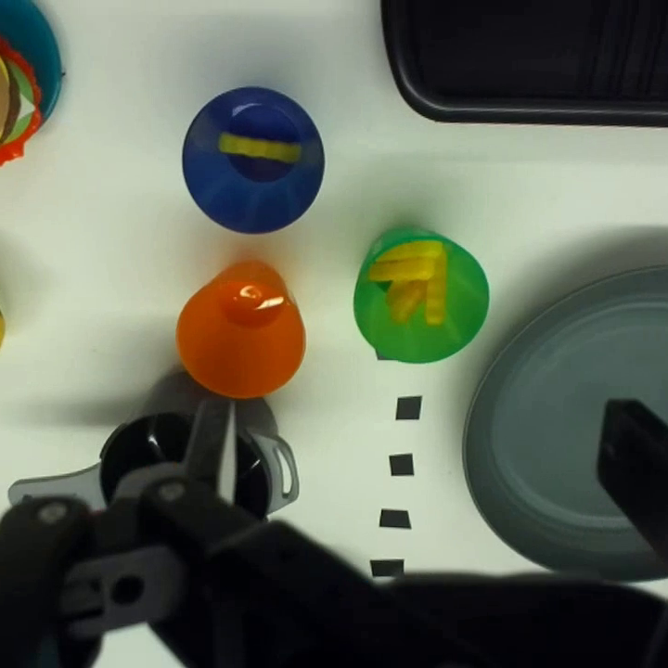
Input: Does the blue cup at pixel [253, 203] fit in 11 centimeters of space side to side? True or false?
Output: True
Input: Does the green cup at pixel [418, 340] fit in 3.9 centimeters of space side to side? True or false?
Output: False
Input: In the actual world, the blue cup at pixel [253, 203] is how far from the orange cup at pixel [241, 347]? Answer in a sentence.
Output: The real-world distance between the blue cup at pixel [253, 203] and the orange cup at pixel [241, 347] is approximately 9.7 centimeters.
Input: How much distance separates the camera from the orange cup at pixel [241, 347]? Answer in a sentence.
Output: From where the picture was taken, the orange cup at pixel [241, 347] is about 45.8 centimeters away.
